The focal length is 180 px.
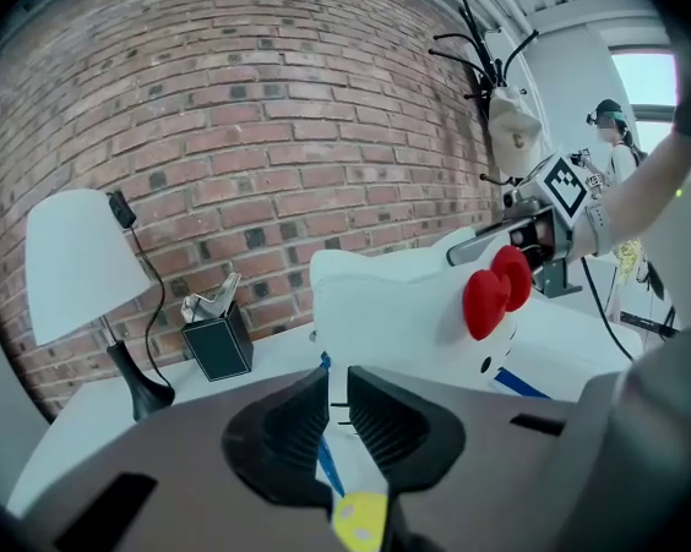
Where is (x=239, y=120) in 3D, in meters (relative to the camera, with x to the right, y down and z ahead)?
(-0.230, -0.349, 0.303)

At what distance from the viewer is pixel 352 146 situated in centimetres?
43.7

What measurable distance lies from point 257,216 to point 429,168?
1.925 ft

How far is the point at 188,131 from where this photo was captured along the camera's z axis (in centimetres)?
25.7

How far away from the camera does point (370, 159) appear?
469 mm

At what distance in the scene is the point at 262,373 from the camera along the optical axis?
0.978ft

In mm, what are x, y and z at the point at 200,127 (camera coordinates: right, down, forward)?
(-308, -324, 268)

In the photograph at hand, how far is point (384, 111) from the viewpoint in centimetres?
45.5

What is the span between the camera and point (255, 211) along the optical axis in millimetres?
368

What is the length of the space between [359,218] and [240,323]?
38.6 cm

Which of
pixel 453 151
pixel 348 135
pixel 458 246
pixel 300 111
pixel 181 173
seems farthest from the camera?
pixel 453 151

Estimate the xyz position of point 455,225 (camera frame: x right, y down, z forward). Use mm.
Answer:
(455, -208, 698)

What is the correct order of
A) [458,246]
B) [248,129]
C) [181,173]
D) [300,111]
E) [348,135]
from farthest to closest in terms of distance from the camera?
[348,135], [300,111], [248,129], [181,173], [458,246]

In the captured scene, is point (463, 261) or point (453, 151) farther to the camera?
point (453, 151)

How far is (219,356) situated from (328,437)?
0.747 feet

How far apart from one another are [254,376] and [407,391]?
322 millimetres

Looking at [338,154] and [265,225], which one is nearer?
[265,225]

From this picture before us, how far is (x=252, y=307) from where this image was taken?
40.6cm

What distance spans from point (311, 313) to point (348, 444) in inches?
13.22

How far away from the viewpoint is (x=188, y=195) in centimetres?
29.4

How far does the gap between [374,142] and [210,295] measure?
0.586 meters

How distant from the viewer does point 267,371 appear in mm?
305

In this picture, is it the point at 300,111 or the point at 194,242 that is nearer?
the point at 194,242
